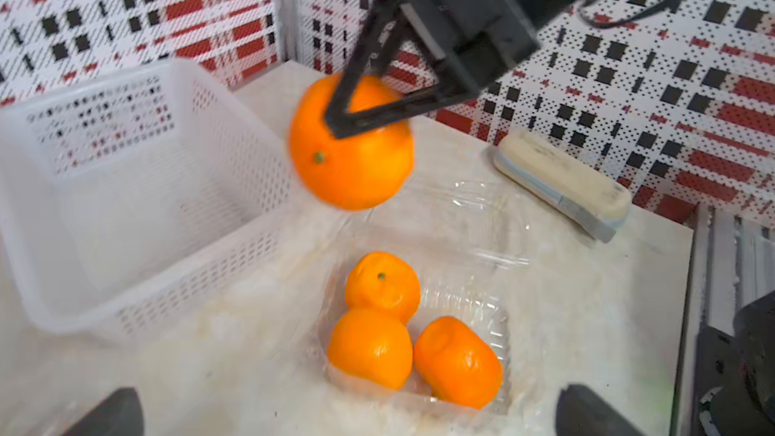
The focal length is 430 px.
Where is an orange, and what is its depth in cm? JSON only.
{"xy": [458, 364], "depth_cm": 34.6}
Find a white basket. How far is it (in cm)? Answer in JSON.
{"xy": [137, 174], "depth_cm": 58.5}
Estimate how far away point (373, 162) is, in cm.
22.9
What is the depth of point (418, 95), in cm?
19.6
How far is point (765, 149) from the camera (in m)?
0.516
